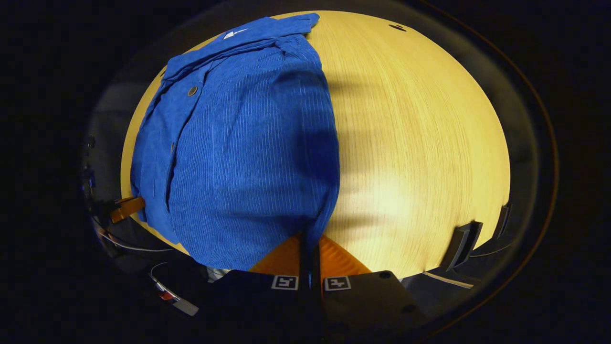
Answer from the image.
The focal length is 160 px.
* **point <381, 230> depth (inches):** 5.0
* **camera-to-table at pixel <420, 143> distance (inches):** 4.9
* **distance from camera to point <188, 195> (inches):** 5.8
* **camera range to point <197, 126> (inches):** 5.8
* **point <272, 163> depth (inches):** 5.2
